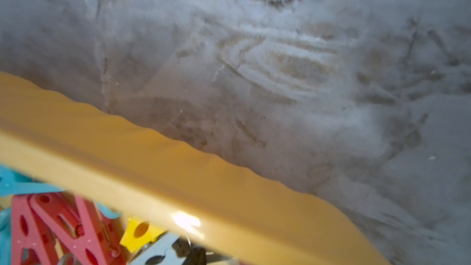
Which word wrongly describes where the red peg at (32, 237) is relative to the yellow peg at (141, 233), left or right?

right

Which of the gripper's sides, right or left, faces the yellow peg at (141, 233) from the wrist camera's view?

left

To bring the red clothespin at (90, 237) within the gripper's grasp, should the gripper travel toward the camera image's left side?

yes

